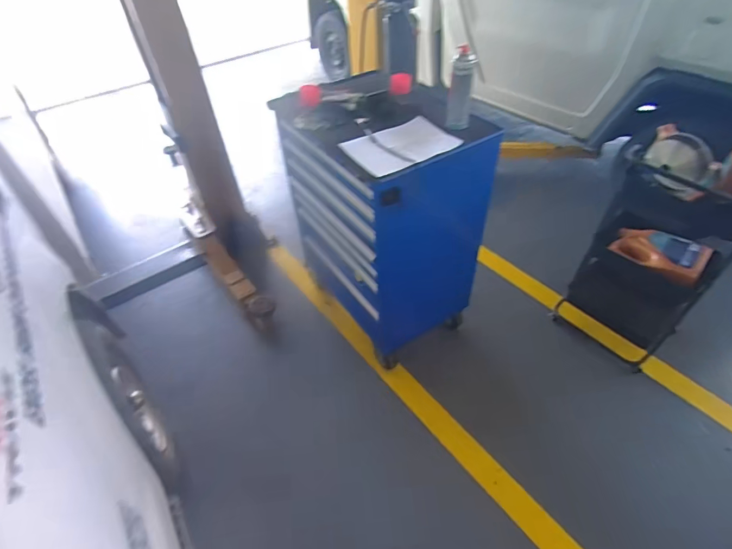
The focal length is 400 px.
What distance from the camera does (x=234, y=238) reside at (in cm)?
214.3

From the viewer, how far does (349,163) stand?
44.22 inches

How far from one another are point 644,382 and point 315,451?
1.371 meters

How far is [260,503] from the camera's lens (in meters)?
1.643

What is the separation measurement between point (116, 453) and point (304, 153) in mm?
1001

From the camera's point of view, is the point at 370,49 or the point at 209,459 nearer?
the point at 209,459

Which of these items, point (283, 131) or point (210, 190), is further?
point (210, 190)

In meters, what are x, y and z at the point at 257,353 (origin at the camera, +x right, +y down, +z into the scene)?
(-0.498, 0.363, 1.856)

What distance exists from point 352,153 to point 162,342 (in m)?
1.238

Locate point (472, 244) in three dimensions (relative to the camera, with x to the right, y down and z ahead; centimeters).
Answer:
(41.5, -11.8, 157.8)

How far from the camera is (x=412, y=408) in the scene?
1632mm

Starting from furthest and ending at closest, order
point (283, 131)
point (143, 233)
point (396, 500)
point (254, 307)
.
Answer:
point (143, 233), point (254, 307), point (396, 500), point (283, 131)

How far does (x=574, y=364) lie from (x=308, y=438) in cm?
122.8

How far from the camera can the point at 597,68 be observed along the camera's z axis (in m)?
2.079

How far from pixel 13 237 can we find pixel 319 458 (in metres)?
1.319

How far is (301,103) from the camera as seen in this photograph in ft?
4.501

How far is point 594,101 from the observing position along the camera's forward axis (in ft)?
7.076

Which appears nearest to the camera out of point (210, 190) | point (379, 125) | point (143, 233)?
point (379, 125)

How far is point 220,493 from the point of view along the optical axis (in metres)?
1.626

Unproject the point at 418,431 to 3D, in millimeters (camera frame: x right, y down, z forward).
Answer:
(210, 621, 1600)

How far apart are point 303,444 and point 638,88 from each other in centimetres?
235.7

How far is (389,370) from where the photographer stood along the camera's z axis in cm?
171.3

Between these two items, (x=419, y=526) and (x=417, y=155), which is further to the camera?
(x=419, y=526)
